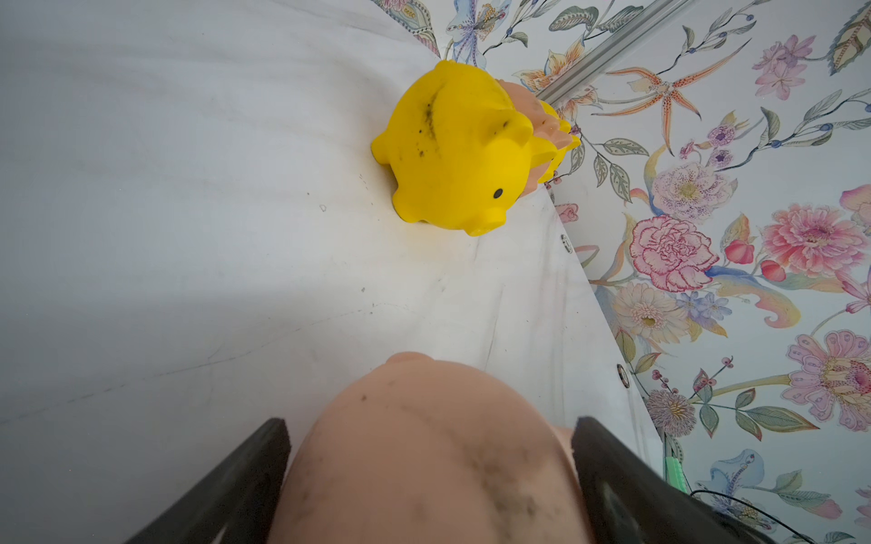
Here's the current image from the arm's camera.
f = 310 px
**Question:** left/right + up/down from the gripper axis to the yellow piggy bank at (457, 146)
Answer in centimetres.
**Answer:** right by 1.6 centimetres / up by 6.4 centimetres

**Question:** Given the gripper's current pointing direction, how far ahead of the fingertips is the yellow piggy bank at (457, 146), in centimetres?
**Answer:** around 13.7 centimetres

